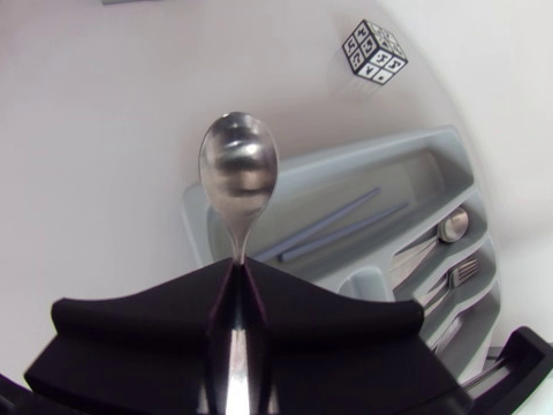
Say how far pixel (136, 203) is from the spoon at (237, 174). (in meters) Just the number.
0.116
Say how far pixel (389, 131) is from pixel (65, 170). (in meters) Just the number.
0.355
Say how far pixel (143, 251) is from pixel (221, 25). (in meters) Just the number.
0.259
Say how far pixel (433, 75) is from pixel (377, 208). (in meters) Just the number.
0.449
